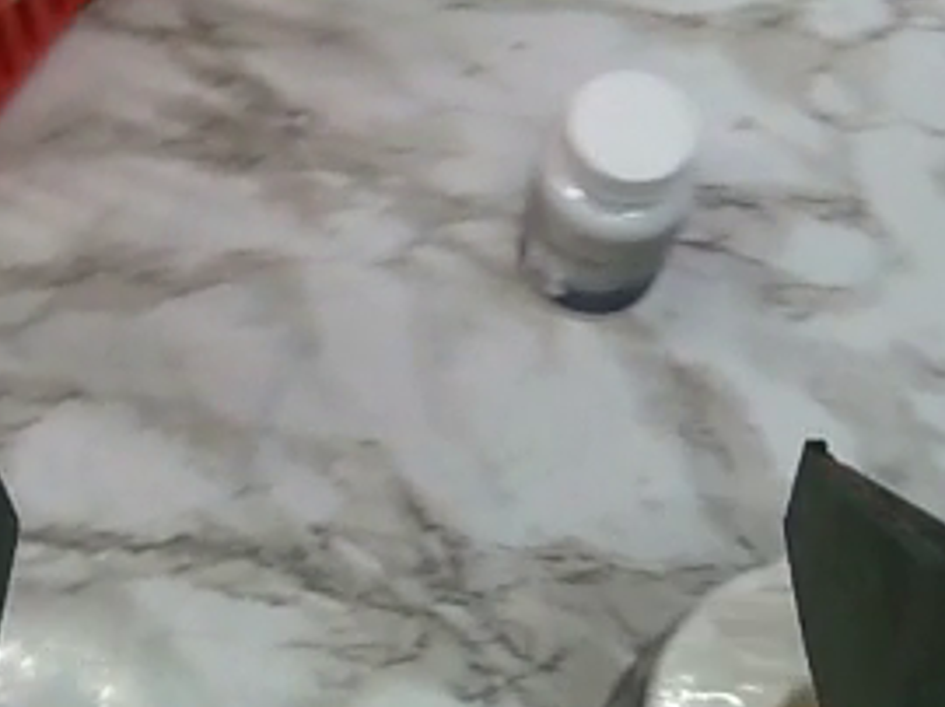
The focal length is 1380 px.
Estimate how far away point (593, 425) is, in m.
0.460
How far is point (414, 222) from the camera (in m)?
0.487
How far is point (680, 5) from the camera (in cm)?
53.3
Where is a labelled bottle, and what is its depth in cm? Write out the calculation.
Pixel: (617, 180)
Opposite edges: (544, 159), (679, 226)
Span in the image = sqrt((679 - 544)**2 + (226 - 159)**2) = 151 px
Physical span ~ 4.7 cm
Depth = focal length * physical span / span in the image = 1380 * 4.7 / 151 = 43.0 cm
